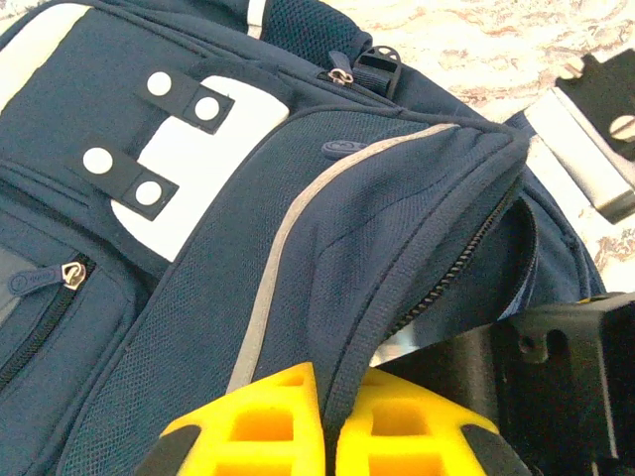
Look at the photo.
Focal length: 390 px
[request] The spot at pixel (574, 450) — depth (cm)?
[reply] 7.0 cm
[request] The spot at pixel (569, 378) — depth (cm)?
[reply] 7.0 cm
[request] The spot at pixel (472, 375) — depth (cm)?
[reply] 8.1 cm
